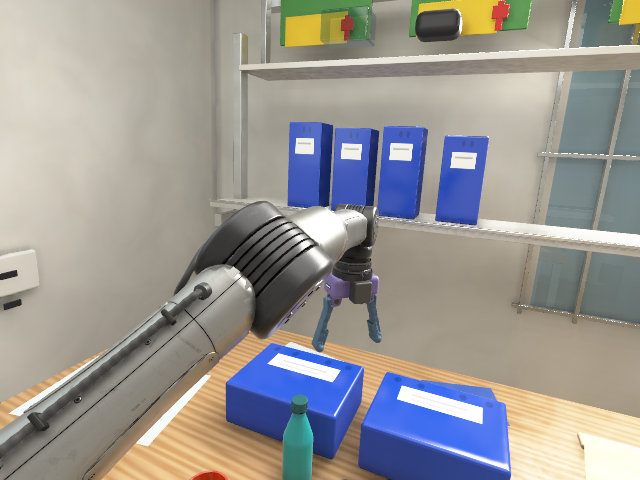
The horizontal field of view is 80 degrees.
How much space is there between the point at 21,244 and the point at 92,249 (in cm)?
30.6

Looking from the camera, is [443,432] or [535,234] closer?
[443,432]

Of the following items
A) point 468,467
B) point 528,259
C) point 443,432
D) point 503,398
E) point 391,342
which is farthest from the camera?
point 391,342

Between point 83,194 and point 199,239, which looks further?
point 199,239

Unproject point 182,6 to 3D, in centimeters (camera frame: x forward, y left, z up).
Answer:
(209.0, 76.1, 129.2)

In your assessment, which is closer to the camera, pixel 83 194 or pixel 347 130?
pixel 347 130

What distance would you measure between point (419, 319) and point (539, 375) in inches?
26.15

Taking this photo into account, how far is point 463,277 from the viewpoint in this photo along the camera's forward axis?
6.719ft

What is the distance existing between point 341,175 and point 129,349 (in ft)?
4.76

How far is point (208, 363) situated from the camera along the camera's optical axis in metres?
0.28

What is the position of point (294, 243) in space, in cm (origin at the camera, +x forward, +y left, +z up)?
(30.9, 2.1, -0.3)

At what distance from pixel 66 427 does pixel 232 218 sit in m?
0.17

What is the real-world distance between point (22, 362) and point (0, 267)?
43.0 centimetres

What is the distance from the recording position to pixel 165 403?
261mm

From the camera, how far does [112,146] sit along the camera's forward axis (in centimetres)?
180.6

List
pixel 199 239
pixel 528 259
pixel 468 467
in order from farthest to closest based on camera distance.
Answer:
pixel 199 239 → pixel 528 259 → pixel 468 467

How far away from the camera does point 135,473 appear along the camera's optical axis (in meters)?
0.76

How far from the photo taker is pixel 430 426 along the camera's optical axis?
773mm

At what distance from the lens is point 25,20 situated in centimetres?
141.0

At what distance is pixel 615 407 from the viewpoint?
1883 millimetres

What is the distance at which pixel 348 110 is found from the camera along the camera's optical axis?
211.8 cm

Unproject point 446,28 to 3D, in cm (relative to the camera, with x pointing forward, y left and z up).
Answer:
(149.2, -50.0, 83.6)

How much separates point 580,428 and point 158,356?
43.50 inches
